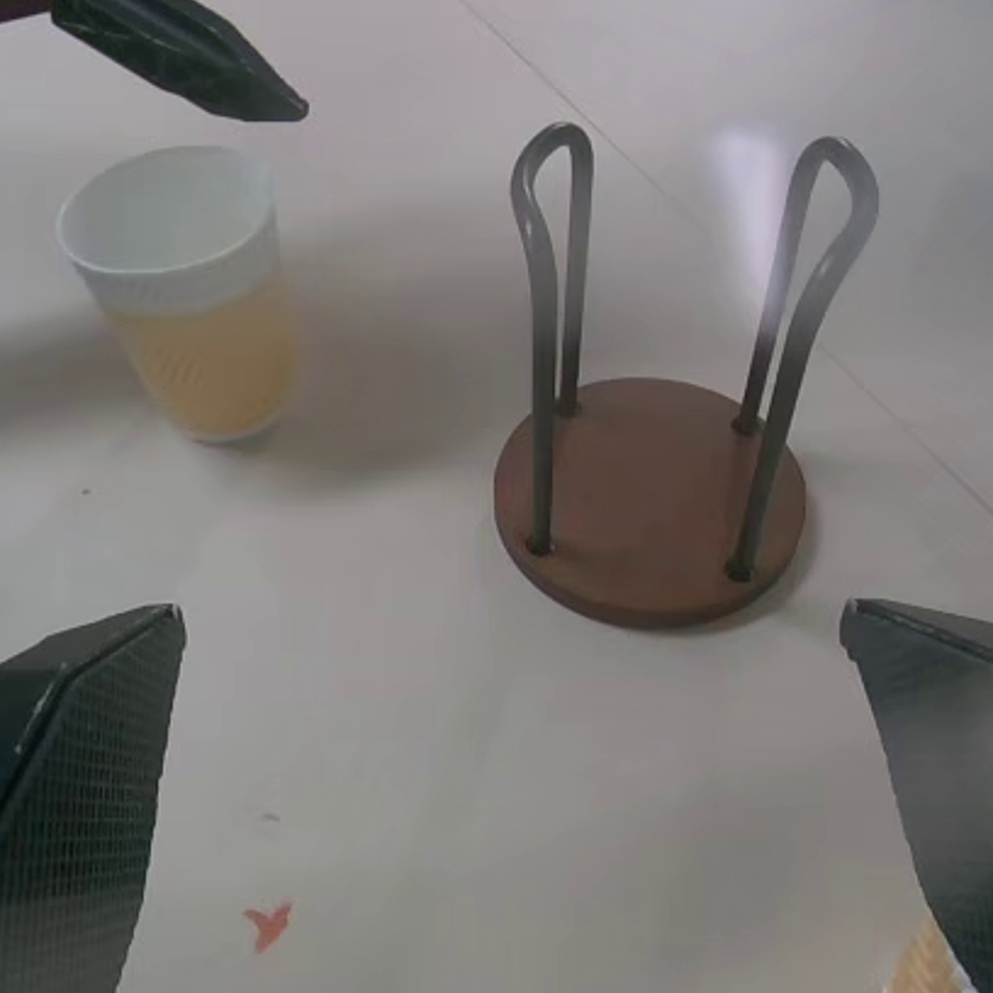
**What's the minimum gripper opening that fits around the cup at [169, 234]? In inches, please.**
About 2.4in.

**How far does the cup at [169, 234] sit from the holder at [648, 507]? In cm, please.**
~19.3cm

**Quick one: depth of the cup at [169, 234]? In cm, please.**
Depth: 34.1cm.

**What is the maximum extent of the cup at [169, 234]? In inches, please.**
I'd guess 4.0in.

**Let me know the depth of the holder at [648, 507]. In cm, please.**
32.2cm.

